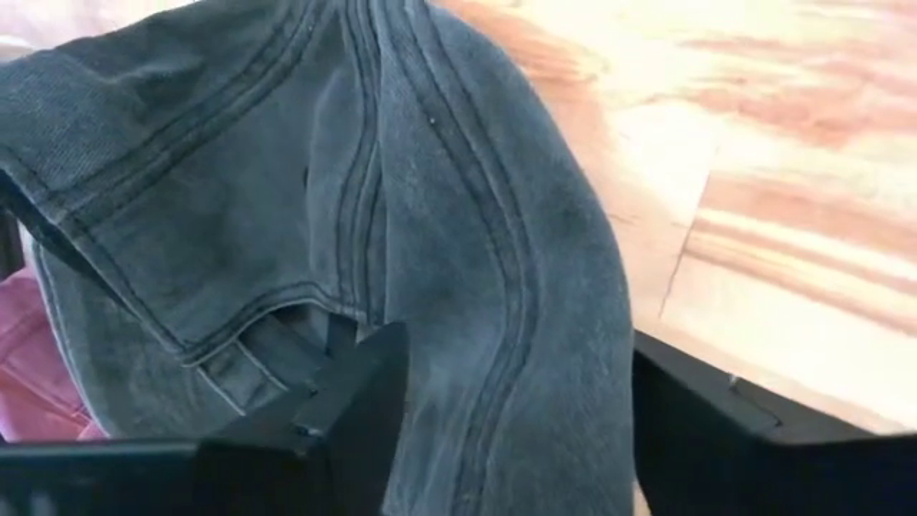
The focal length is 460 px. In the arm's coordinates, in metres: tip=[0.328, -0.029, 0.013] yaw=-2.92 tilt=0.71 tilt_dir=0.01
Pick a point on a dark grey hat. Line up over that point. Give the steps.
Dark grey hat: pixel (516, 330)
Going straight down, the gripper lands at: (512, 337)
Offset right in the picture ~ 0.000 m
Offset up in the picture ~ 0.002 m
Picture right, in the arm's axes = (cos(yaw), sin(yaw)) = (cos(-2.92), sin(-2.92)) = (-0.976, -0.220)
Picture up, in the arm's axes = (-sin(yaw), cos(yaw)) = (0.220, -0.976)
Move = offset right * picture right + offset up * picture up = 0.000 * (-0.976, -0.220) + 0.002 * (0.220, -0.976) = (0.000, -0.002) m
Goal = tip + move = (0.328, -0.029) + (0.000, -0.002) = (0.328, -0.031) m
Length of the move = sqrt(0.000**2 + (-0.002)**2) = 0.002 m
Lined up to begin with (within 0.02 m)? 0.002 < 0.02, so yes
